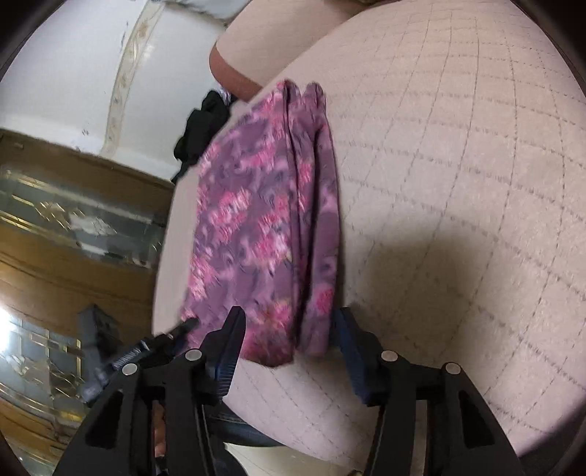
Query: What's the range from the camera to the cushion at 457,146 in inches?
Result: 4
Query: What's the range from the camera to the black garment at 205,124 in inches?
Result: 22
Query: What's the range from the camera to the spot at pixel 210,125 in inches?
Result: 21
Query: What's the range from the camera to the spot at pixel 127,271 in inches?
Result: 39
